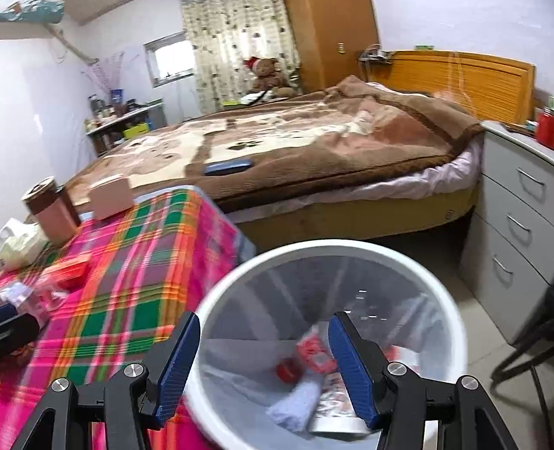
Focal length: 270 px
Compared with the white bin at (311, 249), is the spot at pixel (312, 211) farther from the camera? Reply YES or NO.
YES
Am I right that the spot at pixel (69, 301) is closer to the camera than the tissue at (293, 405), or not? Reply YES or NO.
NO
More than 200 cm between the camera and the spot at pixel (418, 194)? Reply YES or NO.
NO
